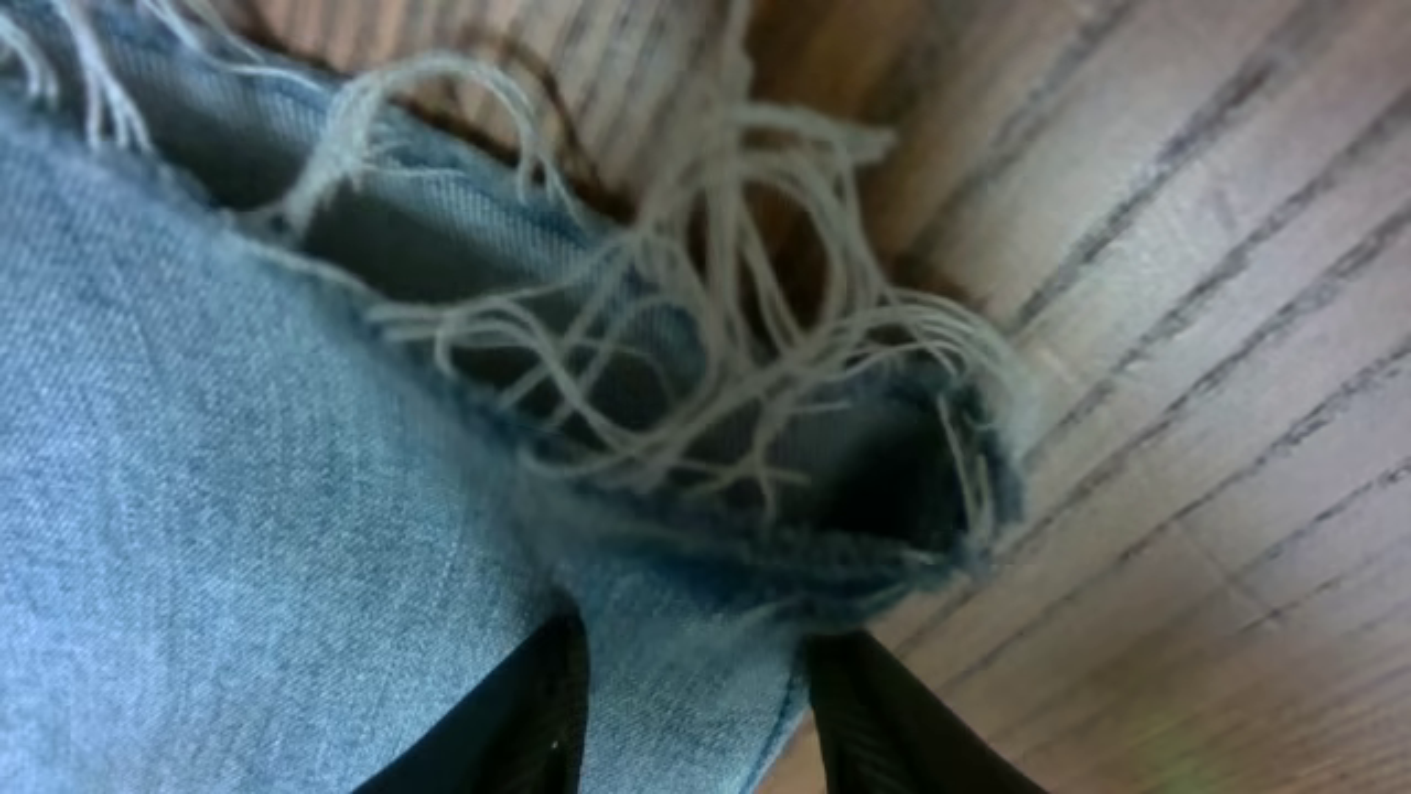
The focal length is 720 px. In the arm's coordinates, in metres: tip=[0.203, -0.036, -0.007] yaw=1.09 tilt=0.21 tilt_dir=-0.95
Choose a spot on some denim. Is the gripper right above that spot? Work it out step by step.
Denim: at (292, 541)
Spot straight below the gripper: (697, 656)
Offset right in the picture: about -0.053 m
Offset up in the picture: about 0.014 m
Picture right, in the arm's axes = (cos(yaw), sin(yaw)) = (cos(1.09), sin(1.09)) = (0.462, 0.887)
Picture up, in the arm's axes = (-sin(yaw), cos(yaw)) = (-0.887, 0.462)
Move = offset right * picture right + offset up * picture up = -0.053 * (0.462, 0.887) + 0.014 * (-0.887, 0.462) = (-0.037, -0.041) m
Goal = tip + move = (0.203, -0.036) + (-0.037, -0.041) = (0.166, -0.077) m
Distance to move = sqrt((-0.037)^2 + (-0.041)^2) = 0.055 m
Lined up (within 0.02 m)? 0.055 >= 0.02, so no
